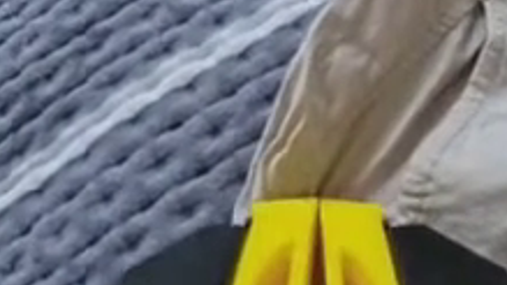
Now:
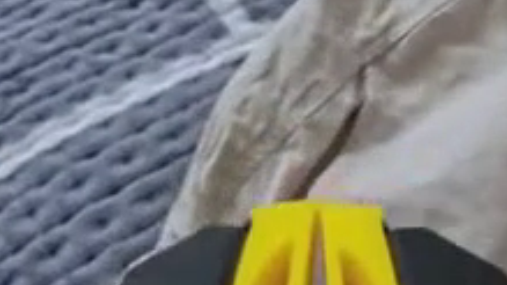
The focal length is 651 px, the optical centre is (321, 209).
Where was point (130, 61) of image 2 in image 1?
[220, 2]
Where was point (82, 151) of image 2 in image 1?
[164, 121]
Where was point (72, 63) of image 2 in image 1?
[152, 10]
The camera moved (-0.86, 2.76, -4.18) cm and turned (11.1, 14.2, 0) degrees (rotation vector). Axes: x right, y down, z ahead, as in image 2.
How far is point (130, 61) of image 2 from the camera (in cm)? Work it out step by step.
Same point in image 1: (220, 2)
Lens distortion: too large to triangulate
Depth ≈ 23.1 cm
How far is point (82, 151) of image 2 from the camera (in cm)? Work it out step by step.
Same point in image 1: (164, 121)
Lens distortion: too large to triangulate
Depth ≈ 21.0 cm
